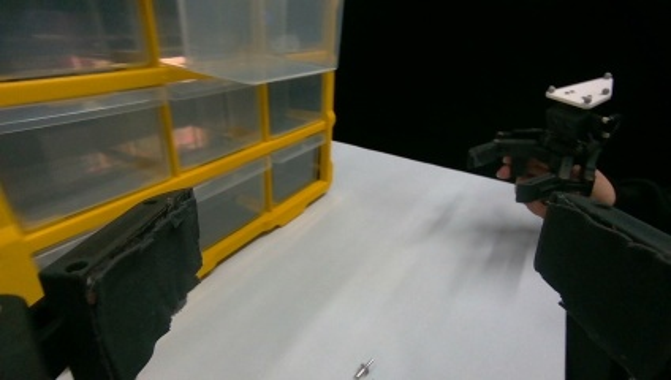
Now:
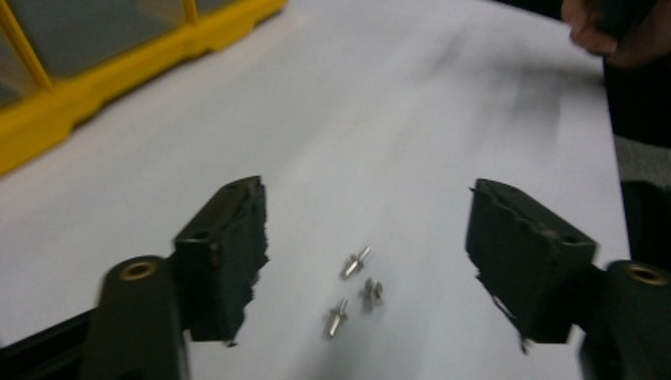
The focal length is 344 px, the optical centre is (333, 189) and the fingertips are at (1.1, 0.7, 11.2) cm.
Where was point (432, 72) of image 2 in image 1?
[429, 234]
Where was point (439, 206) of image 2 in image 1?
[424, 335]
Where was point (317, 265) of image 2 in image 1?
[339, 369]
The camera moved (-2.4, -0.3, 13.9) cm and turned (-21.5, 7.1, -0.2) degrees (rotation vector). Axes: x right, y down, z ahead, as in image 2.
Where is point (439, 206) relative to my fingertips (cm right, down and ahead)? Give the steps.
Same point in image 1: (424, 335)
Lens distortion: small
Without the rotation = (424, 335) rotated by (21.5, -7.1, 0.2) degrees = (374, 196)
Shift in x = 374 − 439 = -65 px
Pixels from centre = 374 − 333 = 41 px
Depth = (focal length × move right − pixels from centre × move ahead) / shift = (344 × (-2.4) − 41 × 13.9) / (-65) = (-825.6 − 569.9) / (-65) = -1395.5 / (-65) = 21.5 cm
Right of the camera = (x − centre x) × depth / focal length = (439 − 333) × 21.5 / 344 = 6.6 cm
Down from the camera = (y − centre y) × depth / focal length = (206 − 189) × 21.5 / 344 = 1.1 cm
From the fingertips = (right, down, depth) − fingertips = (6.6, 1.1, 21.5) − (1.1, 0.7, 11.2) = (5.5, 0.4, 10.3) cm
Between the fingers? no
